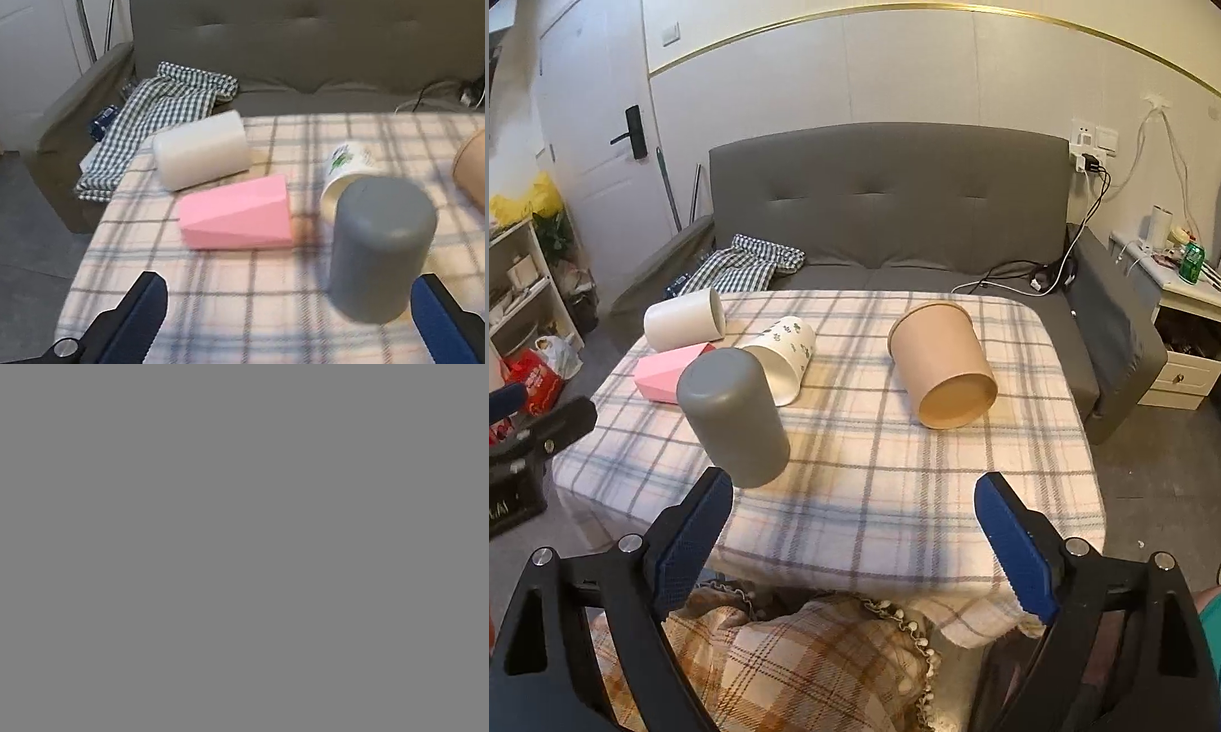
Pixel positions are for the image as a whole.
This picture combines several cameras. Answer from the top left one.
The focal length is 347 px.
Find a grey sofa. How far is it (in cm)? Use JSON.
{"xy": [306, 23], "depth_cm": 94.1}
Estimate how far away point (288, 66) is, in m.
1.010
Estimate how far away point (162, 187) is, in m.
0.394
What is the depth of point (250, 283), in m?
0.287
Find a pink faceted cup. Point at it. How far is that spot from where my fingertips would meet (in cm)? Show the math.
Where the fingertips would meet: at (287, 273), depth ≈ 13.1 cm
Pink faceted cup: at (239, 213), depth ≈ 28.3 cm
Forward = object depth - fingertip depth = 28.3 - 13.1 = 15.2 cm
Right of the fingertips ≈ -3.9 cm
Down from the fingertips ≈ -1.0 cm
Straight-line distance = sqrt(forward^2 + right^2 + down^2) = sqrt(15.2^2 + (-3.9)^2 + (-1.0)^2) = 15.7 cm
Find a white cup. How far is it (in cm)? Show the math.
Position in the image: (200, 150)
Edges: (155, 165), (247, 138)
Size in the image = sqrt((247 - 155)^2 + (165 - 138)^2) = 96 px
Actual size ≈ 10.2 cm
Depth = focal length * actual size / size in the image = 347 * 10.2 / 96 = 36.9 cm
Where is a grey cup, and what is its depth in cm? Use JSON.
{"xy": [379, 246], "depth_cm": 19.7}
